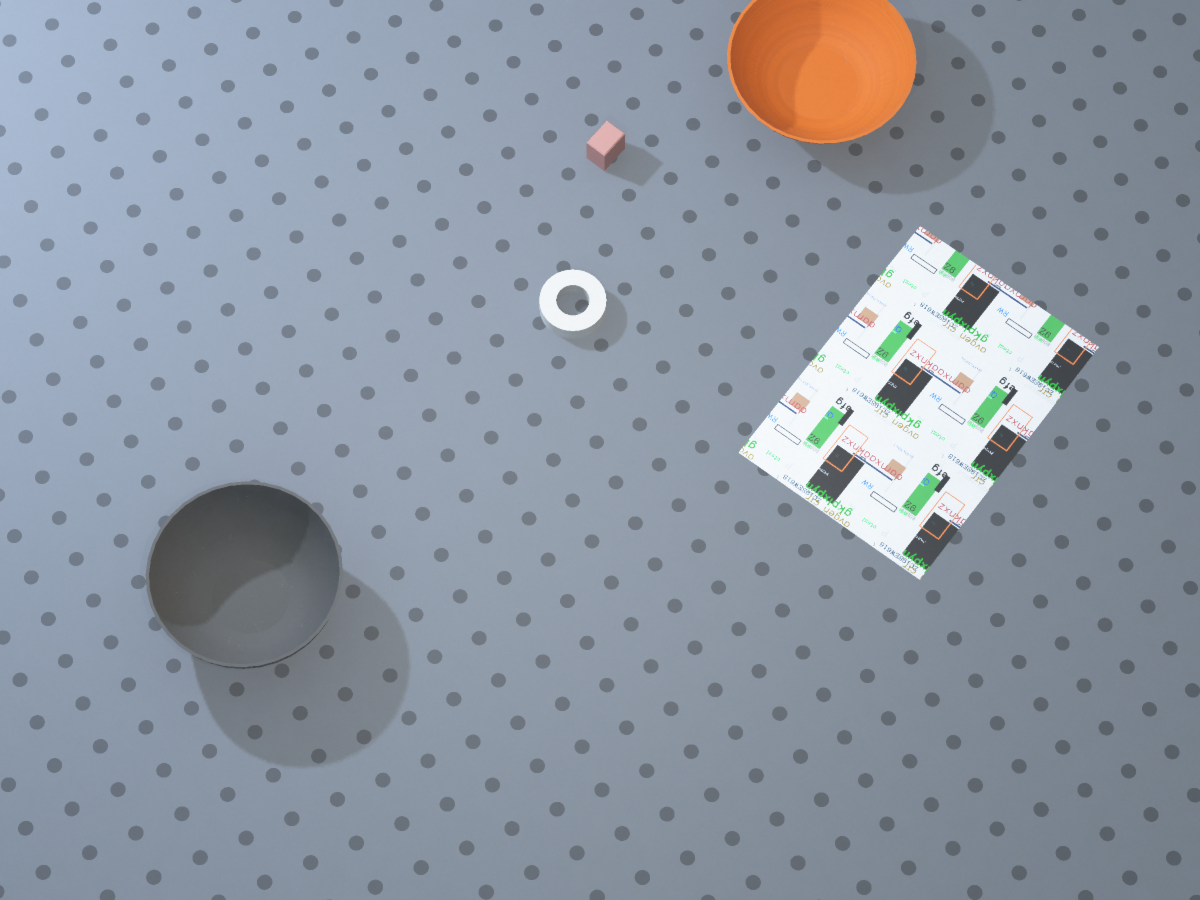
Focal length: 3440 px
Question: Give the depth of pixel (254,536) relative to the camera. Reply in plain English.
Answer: 10.5 feet from the camera.

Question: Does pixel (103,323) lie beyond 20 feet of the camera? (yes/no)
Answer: no

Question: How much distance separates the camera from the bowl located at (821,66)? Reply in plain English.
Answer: 11.2 feet, roughly.

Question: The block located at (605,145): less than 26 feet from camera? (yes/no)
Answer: yes

